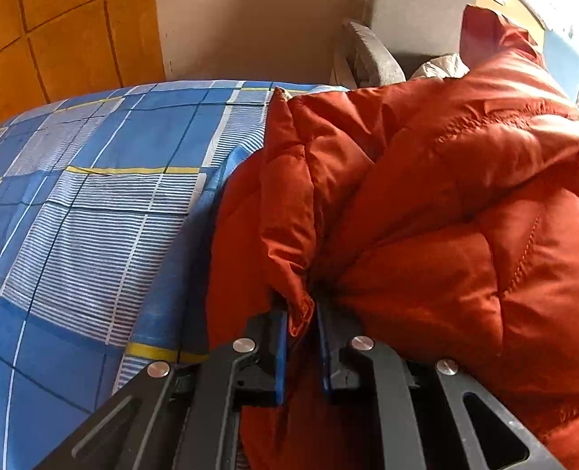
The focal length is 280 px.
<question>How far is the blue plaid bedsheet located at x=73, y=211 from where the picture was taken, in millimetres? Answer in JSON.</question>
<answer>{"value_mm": 199}</answer>
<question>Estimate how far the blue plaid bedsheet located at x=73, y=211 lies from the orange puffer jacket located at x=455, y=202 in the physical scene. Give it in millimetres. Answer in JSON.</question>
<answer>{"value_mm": 281}</answer>
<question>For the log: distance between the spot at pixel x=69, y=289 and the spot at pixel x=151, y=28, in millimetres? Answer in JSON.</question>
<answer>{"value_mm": 1321}</answer>
